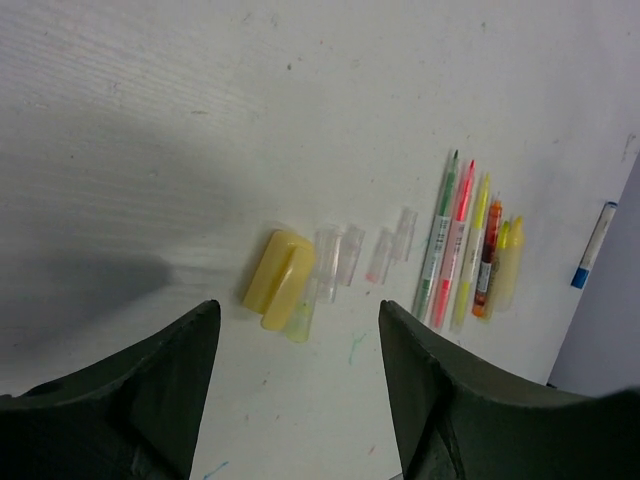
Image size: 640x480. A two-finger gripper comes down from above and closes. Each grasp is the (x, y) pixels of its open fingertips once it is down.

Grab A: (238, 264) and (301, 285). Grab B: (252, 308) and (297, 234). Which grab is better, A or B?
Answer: A

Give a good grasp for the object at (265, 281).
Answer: [[239, 351], [307, 200]]

